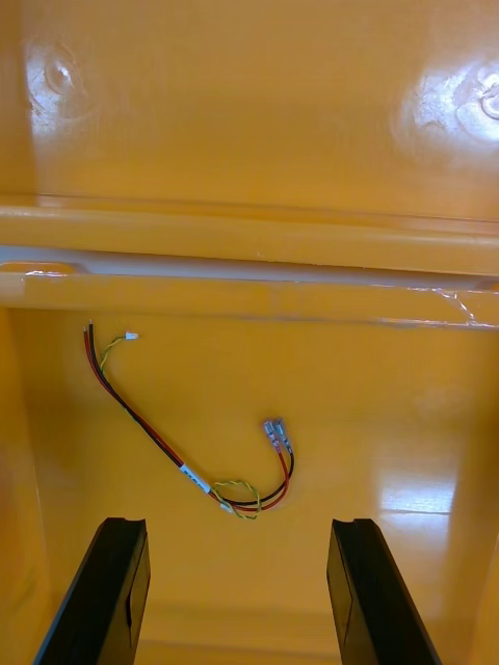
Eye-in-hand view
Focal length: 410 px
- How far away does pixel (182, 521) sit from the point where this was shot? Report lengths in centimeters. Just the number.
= 27.0
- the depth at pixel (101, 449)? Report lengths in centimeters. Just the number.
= 25.6
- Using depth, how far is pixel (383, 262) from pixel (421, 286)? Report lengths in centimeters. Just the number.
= 1.9
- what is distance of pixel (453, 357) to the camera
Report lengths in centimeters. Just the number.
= 22.9
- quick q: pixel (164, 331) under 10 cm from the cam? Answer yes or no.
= no
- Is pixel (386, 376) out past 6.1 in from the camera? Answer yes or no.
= yes
